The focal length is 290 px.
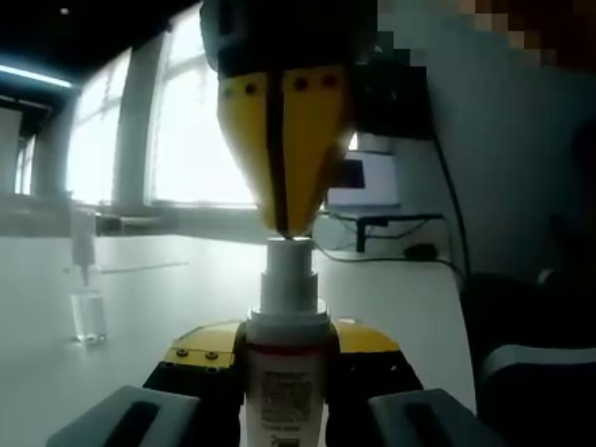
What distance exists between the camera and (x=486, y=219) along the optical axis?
104.5 cm

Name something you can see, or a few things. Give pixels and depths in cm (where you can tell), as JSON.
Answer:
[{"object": "pump bottle", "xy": [283, 408], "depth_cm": 9.2}, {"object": "clear cover", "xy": [88, 317]}]

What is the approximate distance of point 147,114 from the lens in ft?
7.073

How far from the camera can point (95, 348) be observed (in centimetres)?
18.8

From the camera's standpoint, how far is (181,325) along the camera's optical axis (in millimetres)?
280

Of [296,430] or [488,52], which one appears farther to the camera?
[488,52]

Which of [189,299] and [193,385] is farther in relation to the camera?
[189,299]

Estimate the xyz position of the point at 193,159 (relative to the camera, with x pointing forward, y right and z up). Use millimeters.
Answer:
(1908, -736, 446)

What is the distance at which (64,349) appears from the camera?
166 mm

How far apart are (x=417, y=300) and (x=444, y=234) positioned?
881 mm

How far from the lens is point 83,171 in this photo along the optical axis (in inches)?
107.00

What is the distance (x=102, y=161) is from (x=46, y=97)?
2.443 m

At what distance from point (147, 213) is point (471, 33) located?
2.516m

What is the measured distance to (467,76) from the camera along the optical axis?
1.045m

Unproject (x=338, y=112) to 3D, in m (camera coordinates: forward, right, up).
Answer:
(0.080, 0.012, 0.032)

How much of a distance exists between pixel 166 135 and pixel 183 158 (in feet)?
1.097

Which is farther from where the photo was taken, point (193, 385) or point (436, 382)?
point (436, 382)

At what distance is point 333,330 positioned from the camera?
9.7 cm
